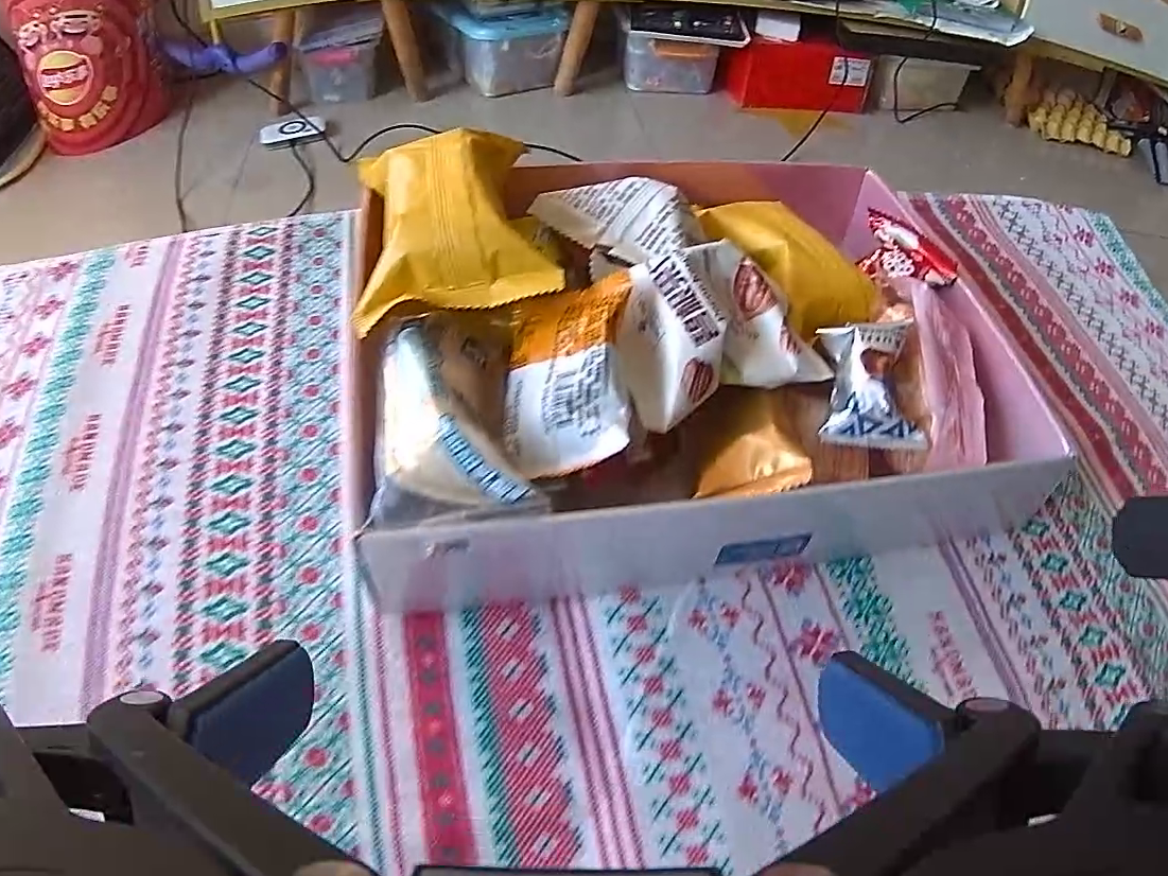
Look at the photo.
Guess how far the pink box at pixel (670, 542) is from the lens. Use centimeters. 24 centimeters
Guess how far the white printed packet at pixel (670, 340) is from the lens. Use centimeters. 26 centimeters
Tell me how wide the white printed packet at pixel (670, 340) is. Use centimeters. 4 centimeters
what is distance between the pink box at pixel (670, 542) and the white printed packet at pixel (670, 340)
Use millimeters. 68 millimeters
